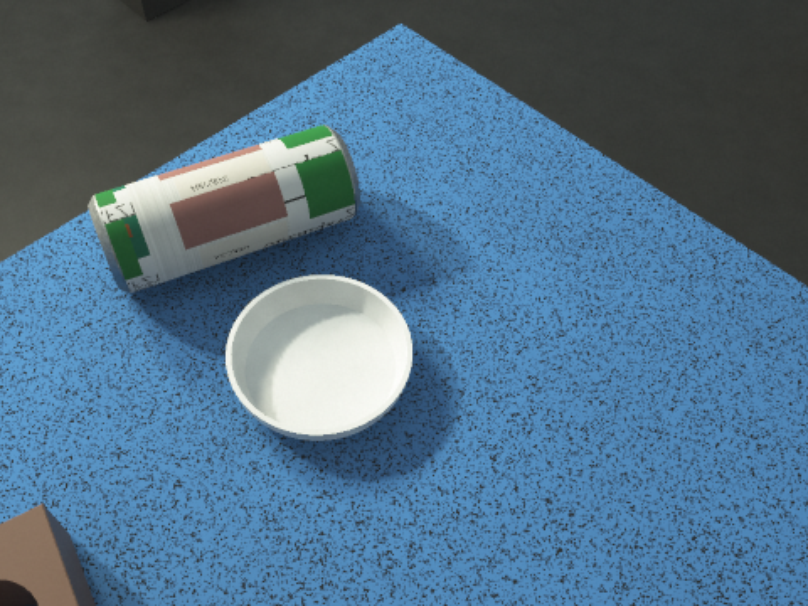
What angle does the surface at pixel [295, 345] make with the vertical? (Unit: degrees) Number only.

90

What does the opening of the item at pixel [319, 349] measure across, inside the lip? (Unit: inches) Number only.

3.3

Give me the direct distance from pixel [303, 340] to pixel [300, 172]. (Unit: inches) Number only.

3.4

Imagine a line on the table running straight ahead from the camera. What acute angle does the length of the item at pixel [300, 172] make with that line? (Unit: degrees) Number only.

61

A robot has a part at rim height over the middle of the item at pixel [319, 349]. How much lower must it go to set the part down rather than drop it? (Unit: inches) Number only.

0.6

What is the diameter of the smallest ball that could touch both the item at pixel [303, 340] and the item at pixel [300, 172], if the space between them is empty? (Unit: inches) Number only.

1.0

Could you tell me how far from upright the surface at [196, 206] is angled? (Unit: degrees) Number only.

60

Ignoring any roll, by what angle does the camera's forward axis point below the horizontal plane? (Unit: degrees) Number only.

55

